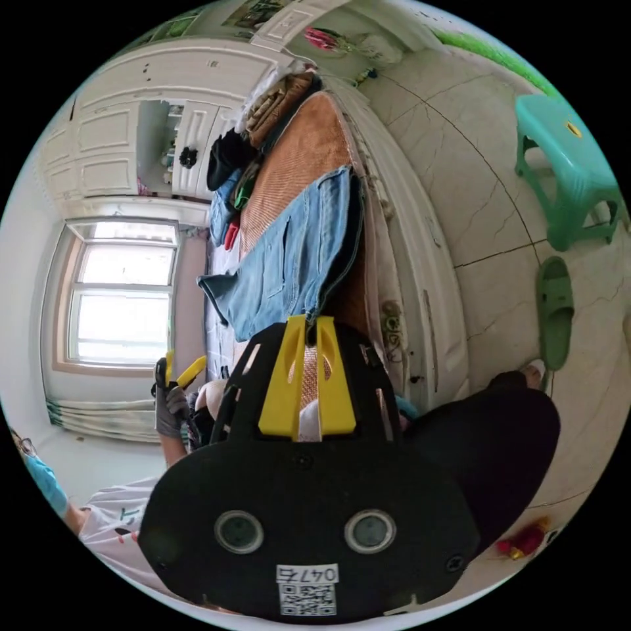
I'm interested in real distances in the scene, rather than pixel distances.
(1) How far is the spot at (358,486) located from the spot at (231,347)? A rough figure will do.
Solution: The spot at (358,486) and the spot at (231,347) sit about 81 cm from each other.
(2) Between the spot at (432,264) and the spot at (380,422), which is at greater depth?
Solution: Between the spot at (432,264) and the spot at (380,422), the greater distance from the camera belongs to the spot at (432,264).
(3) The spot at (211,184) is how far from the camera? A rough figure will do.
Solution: Seen from the camera, the spot at (211,184) lies at a depth of 63 cm.
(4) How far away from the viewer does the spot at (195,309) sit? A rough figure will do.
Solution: The spot at (195,309) sits 186 cm from the camera.
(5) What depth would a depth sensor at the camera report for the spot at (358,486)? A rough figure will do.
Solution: Looking through the camera, the spot at (358,486) is about 4 cm away.
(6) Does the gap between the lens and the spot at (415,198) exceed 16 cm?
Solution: Yes
